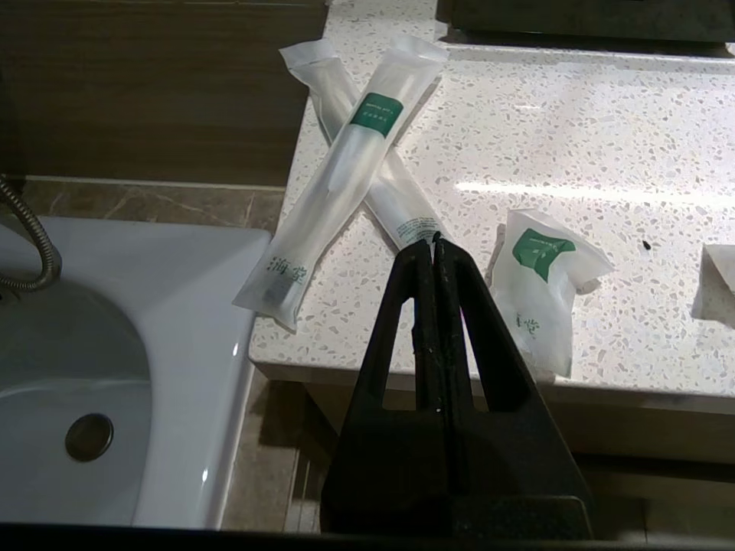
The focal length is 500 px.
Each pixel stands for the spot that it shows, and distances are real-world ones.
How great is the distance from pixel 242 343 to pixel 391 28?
12.83 inches

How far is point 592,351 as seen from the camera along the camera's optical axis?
0.262 m

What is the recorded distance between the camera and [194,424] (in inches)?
18.78

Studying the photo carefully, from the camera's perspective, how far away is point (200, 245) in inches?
22.77

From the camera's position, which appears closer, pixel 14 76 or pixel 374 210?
pixel 374 210

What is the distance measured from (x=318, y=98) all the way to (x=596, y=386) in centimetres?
25.8

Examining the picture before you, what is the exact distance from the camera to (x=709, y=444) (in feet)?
1.032

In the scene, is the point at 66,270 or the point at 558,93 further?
the point at 66,270

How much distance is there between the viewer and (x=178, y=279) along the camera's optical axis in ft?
1.825

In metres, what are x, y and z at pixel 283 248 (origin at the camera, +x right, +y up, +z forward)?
(-0.047, 0.016, 0.286)

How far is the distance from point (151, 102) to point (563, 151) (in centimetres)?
42.5

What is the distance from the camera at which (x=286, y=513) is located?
469 millimetres

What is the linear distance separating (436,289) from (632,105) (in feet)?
1.023

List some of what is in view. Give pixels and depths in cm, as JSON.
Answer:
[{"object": "small pouch", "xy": [540, 284], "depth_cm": 24.7}]

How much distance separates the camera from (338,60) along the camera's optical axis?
1.209 feet

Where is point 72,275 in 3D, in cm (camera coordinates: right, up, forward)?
(-33.0, 0.0, 57.1)

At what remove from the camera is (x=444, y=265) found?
0.115 m
